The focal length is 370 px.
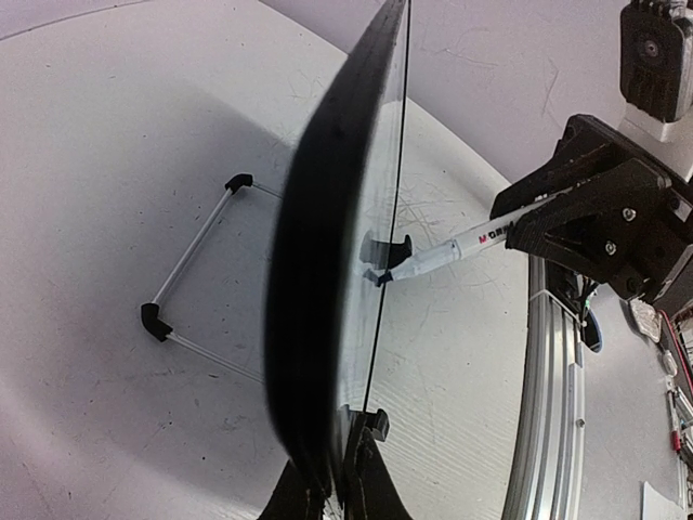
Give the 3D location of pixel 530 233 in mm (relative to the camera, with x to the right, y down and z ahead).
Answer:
(83, -9, 144)

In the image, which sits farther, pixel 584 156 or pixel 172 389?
pixel 172 389

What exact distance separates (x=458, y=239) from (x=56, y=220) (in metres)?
0.257

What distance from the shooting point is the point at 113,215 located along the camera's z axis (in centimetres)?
23.4

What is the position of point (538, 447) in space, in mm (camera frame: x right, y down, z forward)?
(196, 189, 287)

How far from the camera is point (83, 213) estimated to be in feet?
0.729

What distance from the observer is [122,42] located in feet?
1.143

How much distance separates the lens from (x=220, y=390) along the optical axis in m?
0.208

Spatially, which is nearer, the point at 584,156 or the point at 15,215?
the point at 584,156

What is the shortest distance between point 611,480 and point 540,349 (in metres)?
0.223

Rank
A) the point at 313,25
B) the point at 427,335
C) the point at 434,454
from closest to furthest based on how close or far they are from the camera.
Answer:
the point at 434,454
the point at 427,335
the point at 313,25

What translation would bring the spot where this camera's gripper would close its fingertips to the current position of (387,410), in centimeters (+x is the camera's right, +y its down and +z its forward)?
(3.7, 6.5, 16.3)

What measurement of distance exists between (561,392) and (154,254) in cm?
43.0

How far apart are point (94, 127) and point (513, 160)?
2.221 ft

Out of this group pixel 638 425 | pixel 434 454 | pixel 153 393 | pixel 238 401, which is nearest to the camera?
pixel 153 393

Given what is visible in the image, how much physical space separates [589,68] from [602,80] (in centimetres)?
3.2

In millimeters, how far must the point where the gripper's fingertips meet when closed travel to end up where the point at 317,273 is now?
69

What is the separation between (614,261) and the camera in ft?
0.503

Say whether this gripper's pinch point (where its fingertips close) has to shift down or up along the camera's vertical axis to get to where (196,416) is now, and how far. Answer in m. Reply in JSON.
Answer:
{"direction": "down", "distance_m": 0.044}

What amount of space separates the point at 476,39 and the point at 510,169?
259 millimetres

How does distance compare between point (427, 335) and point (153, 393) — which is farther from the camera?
point (427, 335)

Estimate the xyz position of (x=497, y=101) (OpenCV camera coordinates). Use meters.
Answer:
(0.293, -0.277, 0.591)

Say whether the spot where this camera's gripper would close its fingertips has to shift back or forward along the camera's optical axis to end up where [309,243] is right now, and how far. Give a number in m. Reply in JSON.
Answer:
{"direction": "back", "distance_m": 0.049}

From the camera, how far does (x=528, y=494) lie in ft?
0.826

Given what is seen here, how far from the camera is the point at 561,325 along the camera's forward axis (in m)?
0.423

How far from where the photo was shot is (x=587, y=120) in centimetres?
16.8

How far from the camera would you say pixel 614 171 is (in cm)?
13.6
